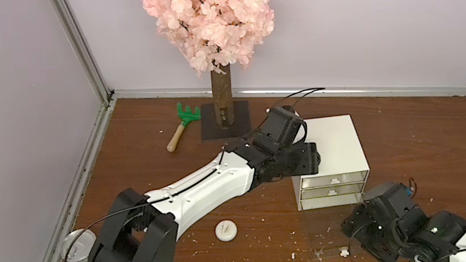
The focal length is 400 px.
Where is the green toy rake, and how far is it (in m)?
(186, 116), 1.186 m
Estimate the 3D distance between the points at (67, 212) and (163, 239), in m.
0.700
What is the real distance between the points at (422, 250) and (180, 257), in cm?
55.4
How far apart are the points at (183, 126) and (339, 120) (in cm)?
45.4
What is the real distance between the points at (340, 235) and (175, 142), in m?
0.505
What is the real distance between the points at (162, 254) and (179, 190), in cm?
9.1
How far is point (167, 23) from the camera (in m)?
0.809
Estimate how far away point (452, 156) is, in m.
1.086
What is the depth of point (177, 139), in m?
1.114
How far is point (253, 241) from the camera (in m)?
0.930
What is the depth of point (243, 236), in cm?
93.4
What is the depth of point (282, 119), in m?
0.698
